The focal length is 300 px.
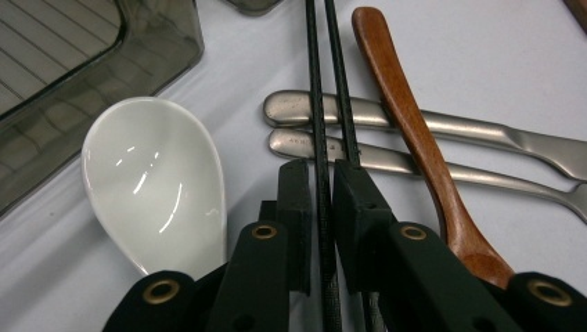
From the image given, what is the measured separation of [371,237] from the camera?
0.239 ft

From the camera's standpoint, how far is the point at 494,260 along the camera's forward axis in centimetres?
9.2

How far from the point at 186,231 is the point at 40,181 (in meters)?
0.06

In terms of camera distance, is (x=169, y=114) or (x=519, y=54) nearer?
(x=169, y=114)

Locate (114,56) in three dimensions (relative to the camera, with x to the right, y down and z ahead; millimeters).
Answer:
(-61, -37, 101)

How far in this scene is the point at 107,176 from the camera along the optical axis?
0.10 m

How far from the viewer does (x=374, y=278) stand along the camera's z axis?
0.247 feet

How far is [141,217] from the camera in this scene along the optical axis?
96 mm

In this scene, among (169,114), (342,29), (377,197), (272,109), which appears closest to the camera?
(377,197)

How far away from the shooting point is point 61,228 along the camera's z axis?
10.4 centimetres

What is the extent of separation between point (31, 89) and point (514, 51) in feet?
0.79

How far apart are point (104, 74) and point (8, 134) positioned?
3.3 centimetres

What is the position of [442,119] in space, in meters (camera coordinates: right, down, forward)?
(0.067, -0.021, 0.135)

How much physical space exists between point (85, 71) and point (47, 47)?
6.5 cm

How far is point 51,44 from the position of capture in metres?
0.14

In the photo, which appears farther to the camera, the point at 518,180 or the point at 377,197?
the point at 518,180

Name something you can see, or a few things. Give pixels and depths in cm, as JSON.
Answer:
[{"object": "wooden spoon", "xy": [416, 130], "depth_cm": 12.0}, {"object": "white ceramic spoon", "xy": [155, 187], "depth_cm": 10.1}, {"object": "black chopsticks", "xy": [316, 90], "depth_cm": 13.3}]

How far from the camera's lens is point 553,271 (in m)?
0.11
